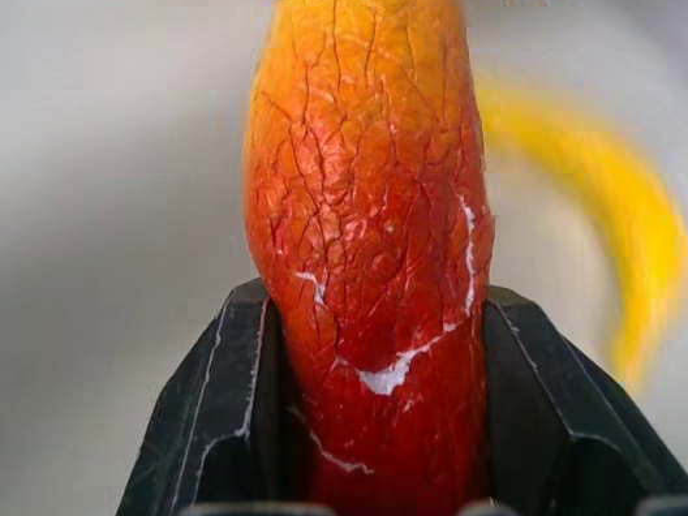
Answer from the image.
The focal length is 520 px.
Input: Would the banana located at (607,215) be farther from the viewpoint than the spot at pixel (322,271)? (yes/no)
Output: Yes
Input: How far from the camera would you say the spot at pixel (332,493) is?
Output: Approximately 66 millimetres
Input: i need the depth for the spot at pixel (270,270)
Output: Approximately 70 millimetres
Input: Give me the depth of the spot at pixel (404,344).
Output: Approximately 65 millimetres
